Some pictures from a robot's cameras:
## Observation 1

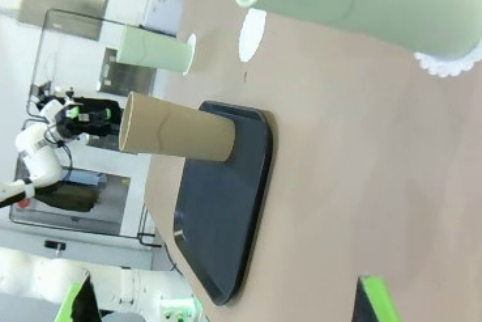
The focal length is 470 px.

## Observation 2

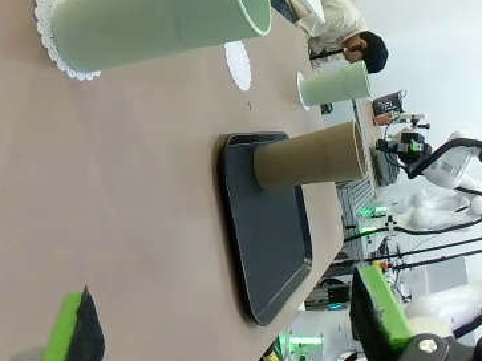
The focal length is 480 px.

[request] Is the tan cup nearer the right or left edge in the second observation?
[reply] Right
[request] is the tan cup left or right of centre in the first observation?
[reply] Left
